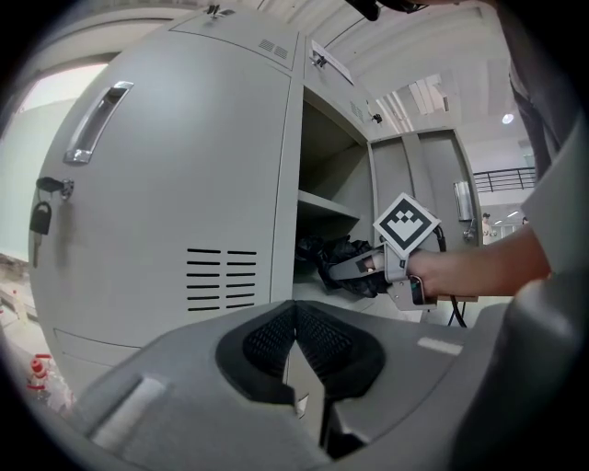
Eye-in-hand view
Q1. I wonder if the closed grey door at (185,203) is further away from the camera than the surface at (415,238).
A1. no

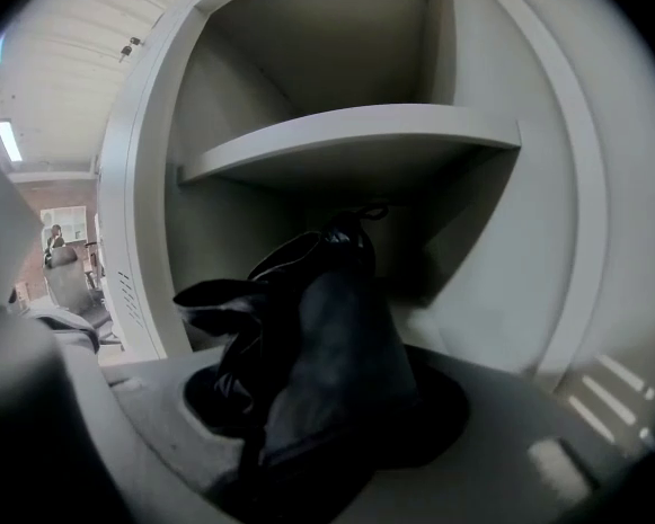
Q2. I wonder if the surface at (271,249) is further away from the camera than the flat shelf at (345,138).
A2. yes

